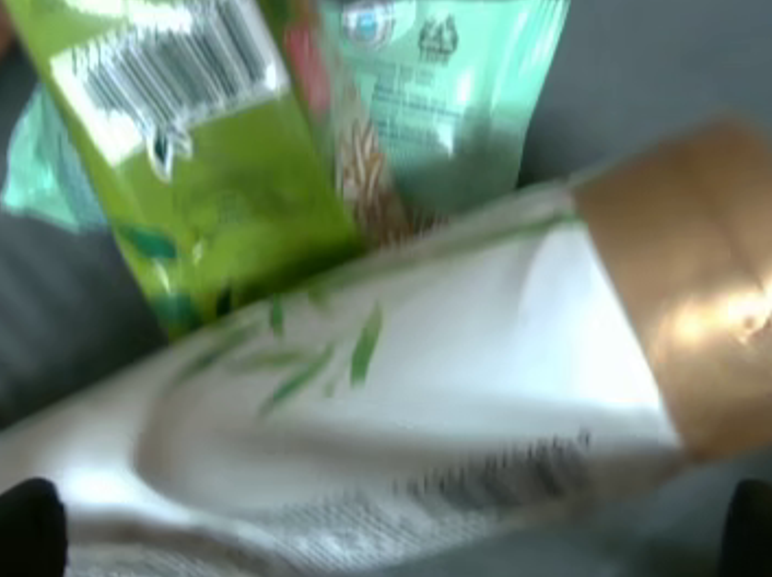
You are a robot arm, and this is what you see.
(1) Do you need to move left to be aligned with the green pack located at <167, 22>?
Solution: yes
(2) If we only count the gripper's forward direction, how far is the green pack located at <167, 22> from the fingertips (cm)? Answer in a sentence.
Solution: Along the tool axis, the green pack located at <167, 22> sits beyond the tool tip by 5.2 cm.
